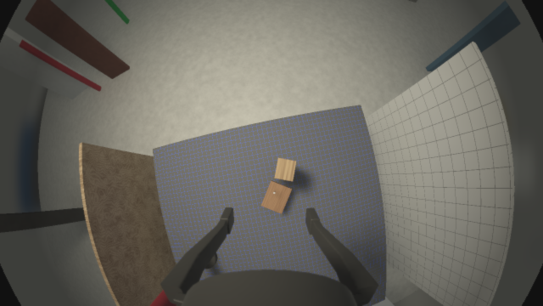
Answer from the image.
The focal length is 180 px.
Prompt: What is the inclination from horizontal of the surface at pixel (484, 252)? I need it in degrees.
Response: 90°.

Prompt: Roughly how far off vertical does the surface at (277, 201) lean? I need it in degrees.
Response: 90°.

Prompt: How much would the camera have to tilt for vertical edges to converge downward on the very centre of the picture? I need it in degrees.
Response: 7°.

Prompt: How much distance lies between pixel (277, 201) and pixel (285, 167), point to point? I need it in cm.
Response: 13.2 centimetres.

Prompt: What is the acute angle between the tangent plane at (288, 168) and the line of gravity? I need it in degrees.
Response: 90°.

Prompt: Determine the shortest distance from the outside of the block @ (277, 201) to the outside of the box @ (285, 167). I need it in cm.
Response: 1.2 centimetres.

